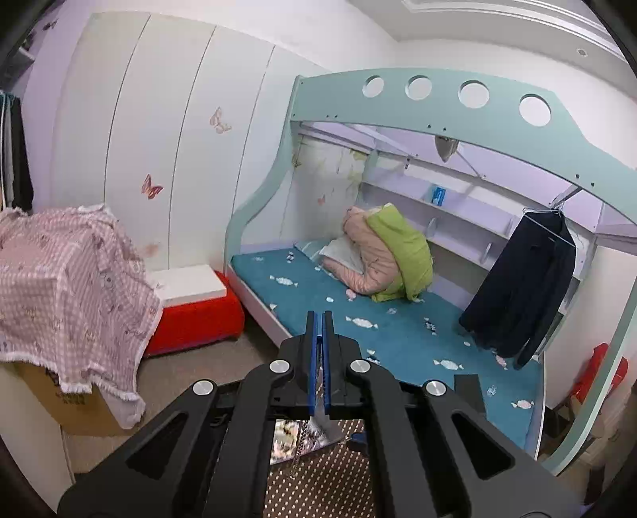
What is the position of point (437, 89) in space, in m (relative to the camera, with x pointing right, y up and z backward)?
(0.450, 0.634, -0.684)

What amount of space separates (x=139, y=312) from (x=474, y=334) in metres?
1.88

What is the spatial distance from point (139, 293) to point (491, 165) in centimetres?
221.7

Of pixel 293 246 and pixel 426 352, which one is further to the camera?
pixel 293 246

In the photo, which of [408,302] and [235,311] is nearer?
[235,311]

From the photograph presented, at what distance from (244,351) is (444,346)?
1.16 metres

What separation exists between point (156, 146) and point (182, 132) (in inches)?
6.06

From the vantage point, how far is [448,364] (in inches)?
39.44

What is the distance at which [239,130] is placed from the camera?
122.0cm

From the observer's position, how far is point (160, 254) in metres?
1.22

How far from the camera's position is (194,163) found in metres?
1.14

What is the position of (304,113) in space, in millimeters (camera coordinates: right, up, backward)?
(-79, 827, -1247)

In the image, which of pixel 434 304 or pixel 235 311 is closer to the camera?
pixel 235 311

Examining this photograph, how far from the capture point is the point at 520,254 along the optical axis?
0.94m

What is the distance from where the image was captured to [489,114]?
567mm

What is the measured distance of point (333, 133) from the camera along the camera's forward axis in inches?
63.19

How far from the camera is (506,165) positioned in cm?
120.7

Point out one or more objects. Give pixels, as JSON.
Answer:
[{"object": "chain", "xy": [299, 442]}]
